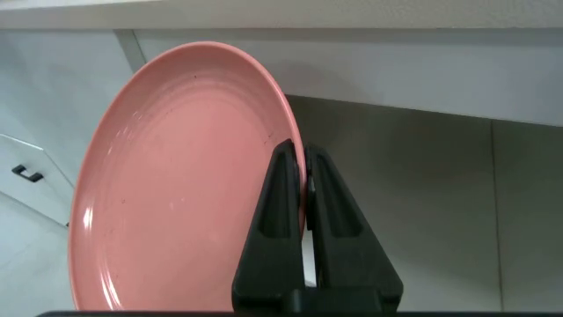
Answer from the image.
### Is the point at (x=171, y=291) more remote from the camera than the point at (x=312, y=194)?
yes

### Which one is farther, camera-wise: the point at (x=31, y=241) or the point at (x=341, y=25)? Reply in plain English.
That's the point at (x=31, y=241).

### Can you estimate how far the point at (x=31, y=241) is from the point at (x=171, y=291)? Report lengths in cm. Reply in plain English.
I'd say 129.9 cm.

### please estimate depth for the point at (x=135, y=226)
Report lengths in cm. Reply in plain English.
Roughly 17.3 cm from the viewpoint.

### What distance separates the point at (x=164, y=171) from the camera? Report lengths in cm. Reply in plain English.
17.0 cm, roughly.

